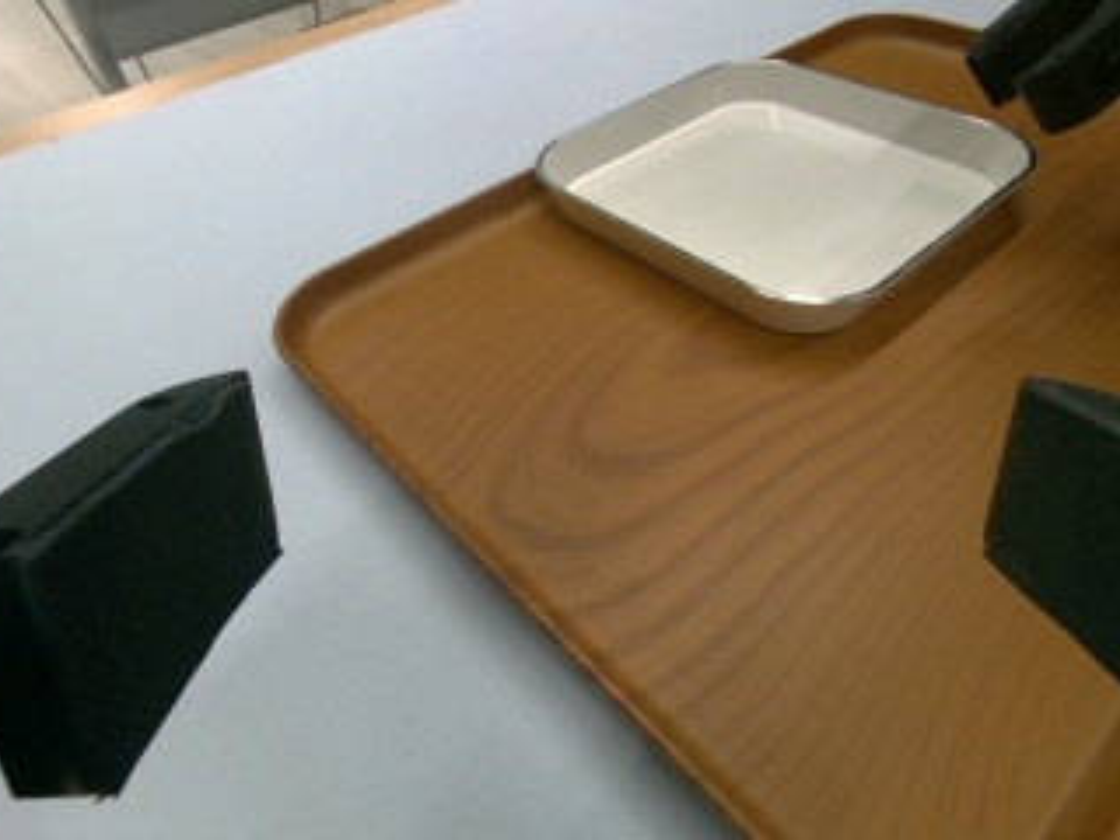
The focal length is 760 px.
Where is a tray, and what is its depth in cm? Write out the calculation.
Position in the image: (775, 180)
Edges: (576, 133), (941, 243)
Apparent size = sqrt((941 - 576)^2 + (243 - 133)^2) = 381 px
Physical size ≈ 15.1 cm
Distance = focal length * physical size / apparent size = 760 * 15.1 / 381 = 30.1 cm
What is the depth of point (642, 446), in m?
0.220
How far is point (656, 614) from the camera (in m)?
0.183
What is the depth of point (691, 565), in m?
0.191
